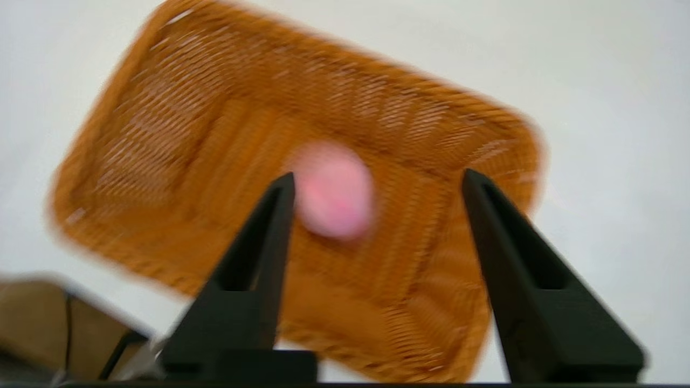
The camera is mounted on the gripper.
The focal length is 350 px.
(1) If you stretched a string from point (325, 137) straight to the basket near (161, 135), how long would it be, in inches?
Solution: I'd say 5.3 inches.
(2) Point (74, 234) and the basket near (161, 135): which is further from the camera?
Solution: The basket near (161, 135) is further away.
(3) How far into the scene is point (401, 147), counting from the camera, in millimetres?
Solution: It's about 300 millimetres away.
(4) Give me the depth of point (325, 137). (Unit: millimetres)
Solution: 319 millimetres or so.
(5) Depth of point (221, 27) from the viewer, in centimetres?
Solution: The camera is 25.8 centimetres from point (221, 27).
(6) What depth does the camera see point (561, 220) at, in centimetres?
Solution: I'd estimate 31.1 centimetres.
